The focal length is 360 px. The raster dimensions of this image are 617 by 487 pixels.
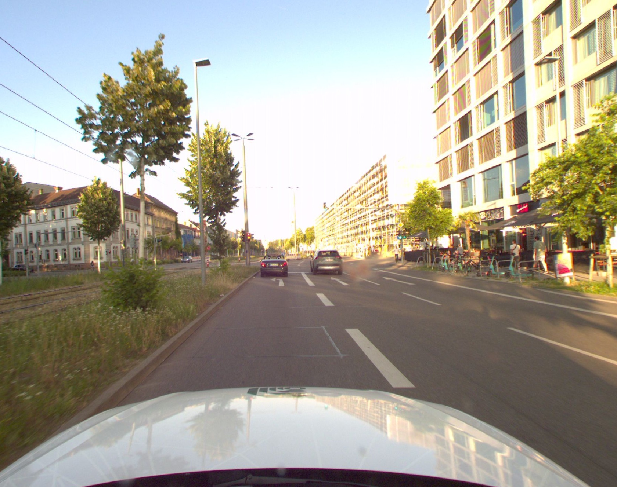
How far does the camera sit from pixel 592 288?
42.2 feet

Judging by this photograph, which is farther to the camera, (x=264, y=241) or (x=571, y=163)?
(x=264, y=241)

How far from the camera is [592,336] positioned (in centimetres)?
661

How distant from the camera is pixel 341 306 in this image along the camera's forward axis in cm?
992

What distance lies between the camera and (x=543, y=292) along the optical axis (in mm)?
13139

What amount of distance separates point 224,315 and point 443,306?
585 cm

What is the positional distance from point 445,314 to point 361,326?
2625mm

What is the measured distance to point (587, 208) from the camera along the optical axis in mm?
13752

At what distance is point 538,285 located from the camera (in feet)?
49.1

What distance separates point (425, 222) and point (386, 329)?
21.3 m

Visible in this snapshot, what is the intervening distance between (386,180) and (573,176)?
71183mm

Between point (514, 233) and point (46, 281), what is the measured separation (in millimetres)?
33509

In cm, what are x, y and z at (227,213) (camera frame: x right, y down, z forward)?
(-418, -148, 1769)

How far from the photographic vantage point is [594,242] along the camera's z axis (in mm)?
24296

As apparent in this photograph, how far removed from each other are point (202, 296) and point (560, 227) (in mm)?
13052

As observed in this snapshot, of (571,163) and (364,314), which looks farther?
(571,163)

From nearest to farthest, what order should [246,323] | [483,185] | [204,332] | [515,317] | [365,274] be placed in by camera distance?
1. [204,332]
2. [246,323]
3. [515,317]
4. [365,274]
5. [483,185]

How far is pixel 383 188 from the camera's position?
7919 centimetres

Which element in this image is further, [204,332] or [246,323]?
[246,323]

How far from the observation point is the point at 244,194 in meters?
33.2

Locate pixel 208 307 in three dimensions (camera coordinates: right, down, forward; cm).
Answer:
(-274, 170, 929)

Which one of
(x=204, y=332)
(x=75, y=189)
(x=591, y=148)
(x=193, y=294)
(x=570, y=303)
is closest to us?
(x=204, y=332)

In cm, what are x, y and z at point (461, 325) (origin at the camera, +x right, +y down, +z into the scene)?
(299, 163, 746)
